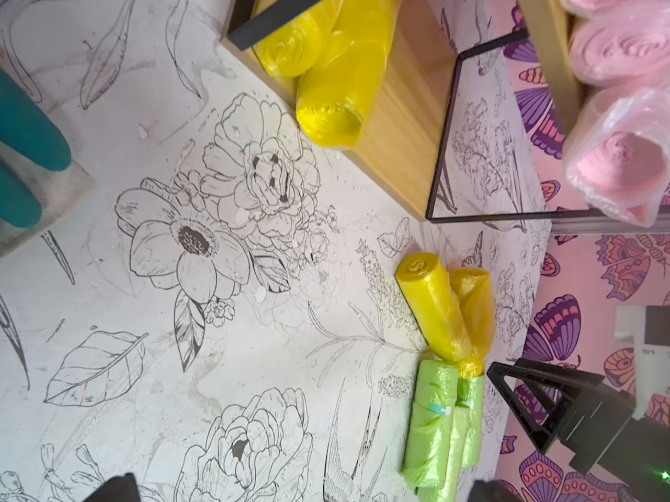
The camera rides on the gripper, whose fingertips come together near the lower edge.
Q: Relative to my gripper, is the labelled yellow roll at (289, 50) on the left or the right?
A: left
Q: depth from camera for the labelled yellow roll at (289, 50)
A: approx. 22.2 cm
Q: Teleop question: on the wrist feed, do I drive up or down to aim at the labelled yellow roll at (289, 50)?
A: up
